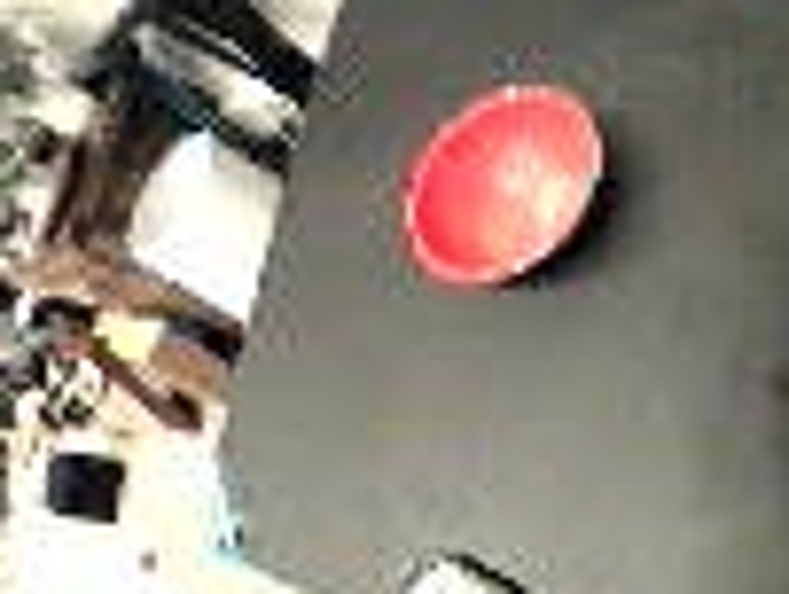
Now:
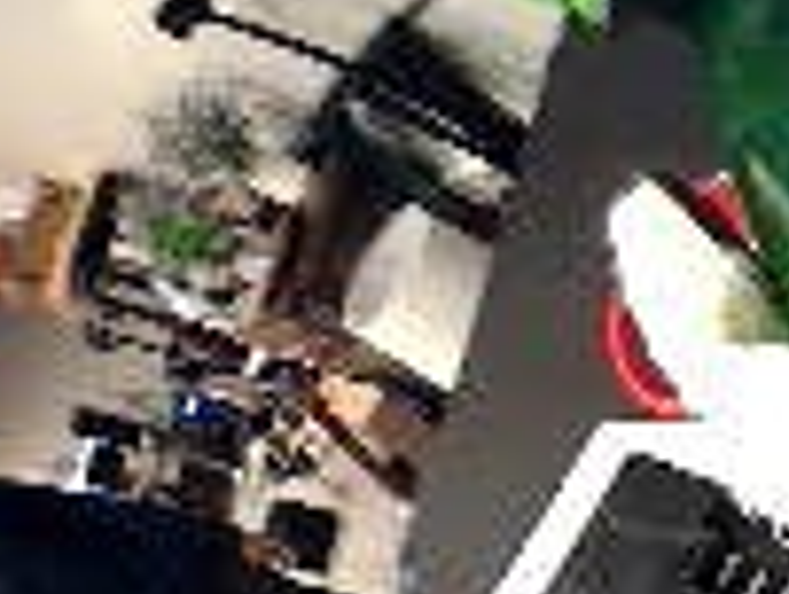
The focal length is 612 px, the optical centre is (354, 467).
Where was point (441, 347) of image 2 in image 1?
[229, 271]
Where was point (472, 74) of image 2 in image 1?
[264, 9]
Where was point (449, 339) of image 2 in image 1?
[238, 264]
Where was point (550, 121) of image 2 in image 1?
[344, 49]
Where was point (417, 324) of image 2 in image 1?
[203, 248]
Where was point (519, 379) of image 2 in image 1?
[325, 274]
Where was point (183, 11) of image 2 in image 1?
out of view
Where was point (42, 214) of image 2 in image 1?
out of view
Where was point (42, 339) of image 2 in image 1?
out of view
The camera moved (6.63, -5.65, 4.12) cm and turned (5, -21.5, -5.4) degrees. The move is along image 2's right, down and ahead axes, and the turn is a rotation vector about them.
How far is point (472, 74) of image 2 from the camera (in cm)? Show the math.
Same point in image 1: (264, 9)
Lens distortion: too large to triangulate
Depth ≈ 94.2 cm
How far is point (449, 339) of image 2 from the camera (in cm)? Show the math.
Same point in image 1: (238, 264)
Lens distortion: too large to triangulate
Depth ≈ 112.6 cm
